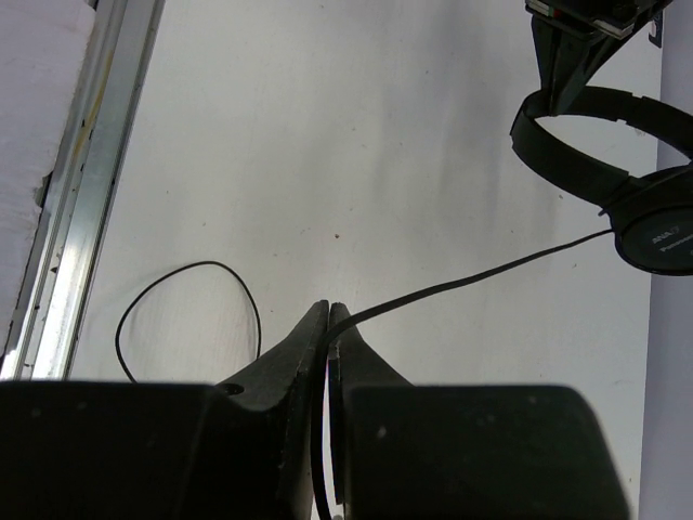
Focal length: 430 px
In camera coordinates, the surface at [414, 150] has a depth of 45.3 centimeters.
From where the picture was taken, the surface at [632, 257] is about 27.9 centimeters away.
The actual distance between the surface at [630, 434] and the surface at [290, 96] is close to 61.5 centimeters.
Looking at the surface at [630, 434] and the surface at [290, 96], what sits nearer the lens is the surface at [290, 96].
